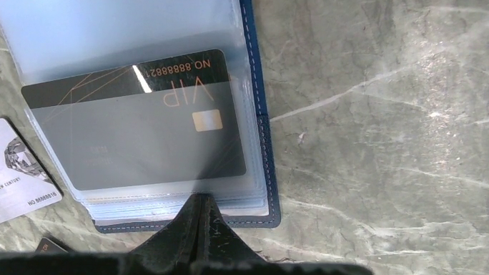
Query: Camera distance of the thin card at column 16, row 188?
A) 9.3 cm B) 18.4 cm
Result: B) 18.4 cm
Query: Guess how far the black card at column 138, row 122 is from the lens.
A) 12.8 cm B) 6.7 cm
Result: A) 12.8 cm
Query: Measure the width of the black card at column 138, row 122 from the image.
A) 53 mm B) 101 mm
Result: A) 53 mm
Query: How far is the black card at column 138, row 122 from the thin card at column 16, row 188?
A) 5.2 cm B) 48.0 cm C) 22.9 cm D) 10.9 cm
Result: D) 10.9 cm
